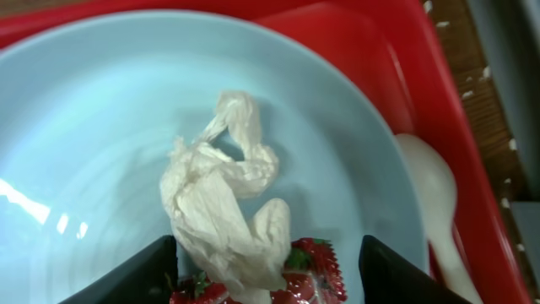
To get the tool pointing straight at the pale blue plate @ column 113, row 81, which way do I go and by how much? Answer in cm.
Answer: left 5.8 and up 5.1
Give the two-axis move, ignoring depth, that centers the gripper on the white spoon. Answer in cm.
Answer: right 8.0 and up 0.1
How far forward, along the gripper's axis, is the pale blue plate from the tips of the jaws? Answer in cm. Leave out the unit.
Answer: 3.3
